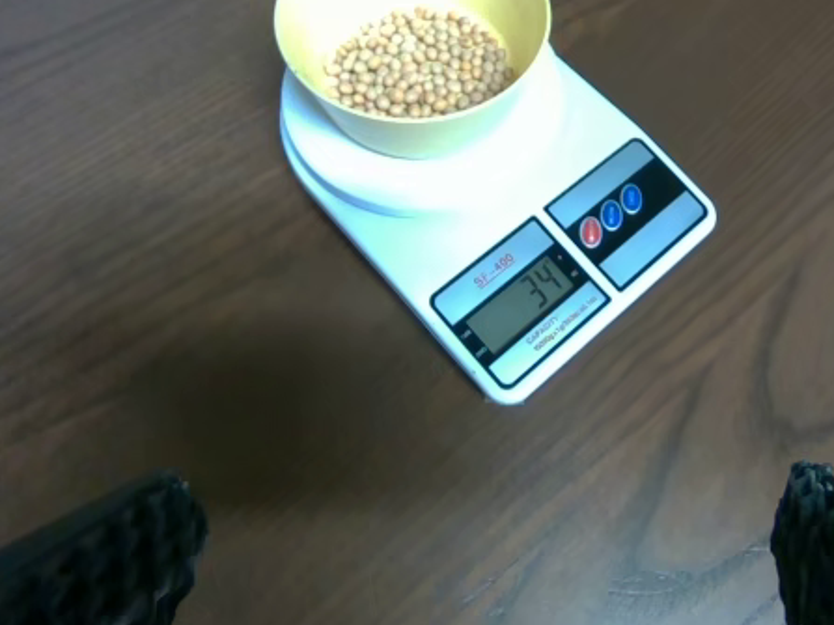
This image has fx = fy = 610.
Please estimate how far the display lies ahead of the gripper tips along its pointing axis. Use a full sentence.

Only counting the approach direction, the display is forward of the fingertip plane by 18.0 cm.

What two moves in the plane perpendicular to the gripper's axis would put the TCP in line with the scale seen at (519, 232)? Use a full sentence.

In the gripper's frame, pointing the fingers straight at the scale seen at (519, 232) calls for a shift of 1.2 cm right and 2.8 cm down.

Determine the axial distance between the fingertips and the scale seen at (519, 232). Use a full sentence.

Measured along the approach axis, the fingertips are short of the scale by 20.2 cm.

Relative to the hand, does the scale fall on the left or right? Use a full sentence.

The side of the gripper that the scale is on is the right.

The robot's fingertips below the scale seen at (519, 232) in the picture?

Yes.

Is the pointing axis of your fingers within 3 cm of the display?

no

